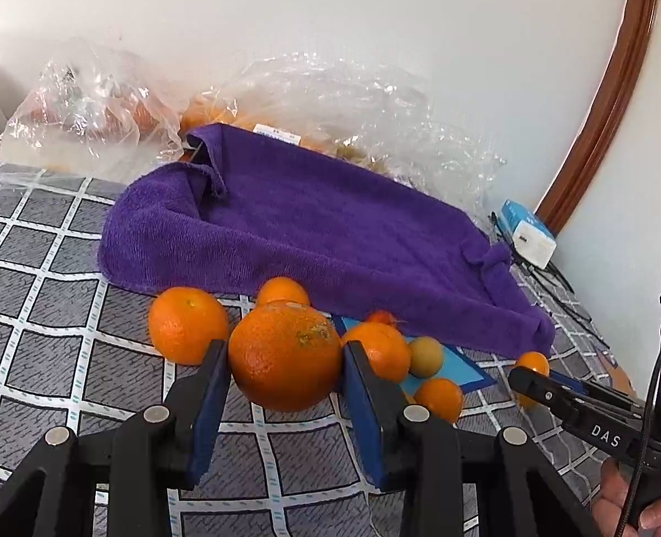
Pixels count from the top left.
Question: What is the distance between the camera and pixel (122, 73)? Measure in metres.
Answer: The camera is separated from pixel (122, 73) by 0.26 metres.

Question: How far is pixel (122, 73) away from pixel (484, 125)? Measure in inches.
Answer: distance from pixel (122, 73) to pixel (484, 125) is roughly 22 inches

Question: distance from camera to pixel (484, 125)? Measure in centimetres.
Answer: In camera coordinates, pixel (484, 125) has a depth of 53 centimetres.

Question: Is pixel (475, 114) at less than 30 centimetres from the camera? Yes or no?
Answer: no

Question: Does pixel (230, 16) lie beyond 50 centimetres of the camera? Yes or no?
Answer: no

